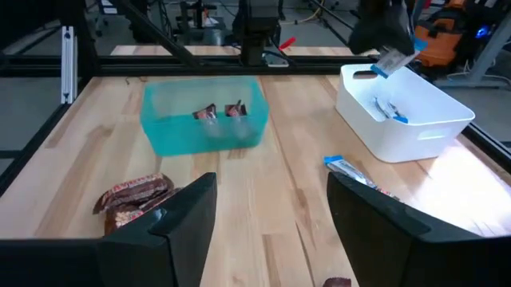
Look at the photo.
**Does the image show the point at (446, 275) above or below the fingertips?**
below

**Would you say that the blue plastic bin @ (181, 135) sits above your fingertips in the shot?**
yes

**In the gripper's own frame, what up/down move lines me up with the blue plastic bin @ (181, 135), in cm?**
down 6.6cm

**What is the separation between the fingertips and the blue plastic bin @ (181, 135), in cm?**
28.9cm

